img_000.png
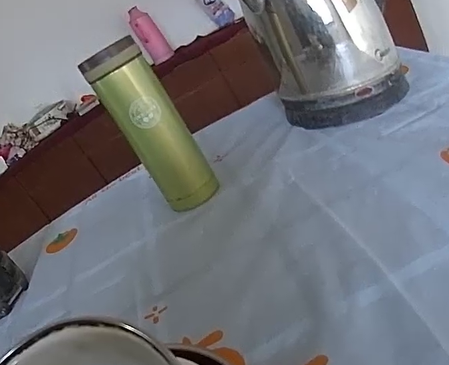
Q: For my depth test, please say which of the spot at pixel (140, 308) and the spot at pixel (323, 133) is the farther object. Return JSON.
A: {"result": "spot at pixel (323, 133)"}
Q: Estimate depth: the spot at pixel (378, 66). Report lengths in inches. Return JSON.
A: {"result_in": 16.4}
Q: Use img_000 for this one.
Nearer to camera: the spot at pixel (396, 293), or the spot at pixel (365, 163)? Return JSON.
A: {"result": "spot at pixel (396, 293)"}
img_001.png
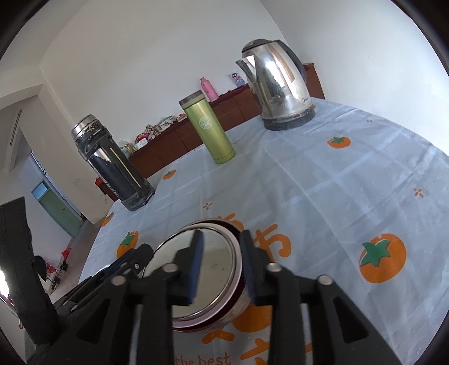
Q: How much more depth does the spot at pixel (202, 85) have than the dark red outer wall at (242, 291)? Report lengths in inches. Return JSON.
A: {"result_in": 71.5}
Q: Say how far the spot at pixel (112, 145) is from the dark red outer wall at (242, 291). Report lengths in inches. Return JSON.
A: {"result_in": 18.3}
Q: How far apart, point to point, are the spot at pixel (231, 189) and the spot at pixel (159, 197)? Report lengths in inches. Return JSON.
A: {"result_in": 9.5}
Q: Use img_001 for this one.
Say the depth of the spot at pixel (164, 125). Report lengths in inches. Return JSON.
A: {"result_in": 83.4}
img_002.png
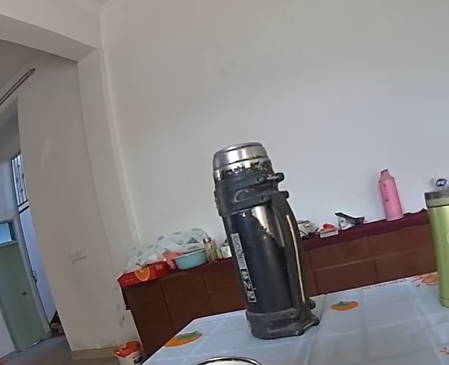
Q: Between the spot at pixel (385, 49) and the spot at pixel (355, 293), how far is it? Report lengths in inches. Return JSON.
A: {"result_in": 94.5}
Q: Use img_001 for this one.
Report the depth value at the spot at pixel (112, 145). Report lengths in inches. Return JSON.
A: {"result_in": 15.5}
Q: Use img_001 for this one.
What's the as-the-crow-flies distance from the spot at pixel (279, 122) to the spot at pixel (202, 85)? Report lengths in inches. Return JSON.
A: {"result_in": 78.3}
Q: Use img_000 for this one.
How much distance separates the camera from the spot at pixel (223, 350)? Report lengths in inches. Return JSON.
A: {"result_in": 9.4}
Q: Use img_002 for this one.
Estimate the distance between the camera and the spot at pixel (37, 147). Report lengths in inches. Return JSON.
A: {"result_in": 150.8}
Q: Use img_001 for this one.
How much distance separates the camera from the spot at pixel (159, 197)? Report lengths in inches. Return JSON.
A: {"result_in": 18.5}
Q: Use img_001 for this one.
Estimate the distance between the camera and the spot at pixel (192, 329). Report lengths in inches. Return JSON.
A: {"result_in": 3.9}
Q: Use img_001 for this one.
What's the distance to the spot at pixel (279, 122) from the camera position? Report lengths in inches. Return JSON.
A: {"result_in": 15.6}
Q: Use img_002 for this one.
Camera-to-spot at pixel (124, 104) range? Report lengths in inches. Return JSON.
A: {"result_in": 130.9}
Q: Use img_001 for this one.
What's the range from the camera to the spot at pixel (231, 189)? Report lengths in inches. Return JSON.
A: {"result_in": 12.8}
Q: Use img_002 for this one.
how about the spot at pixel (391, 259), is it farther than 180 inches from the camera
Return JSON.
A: {"result": false}
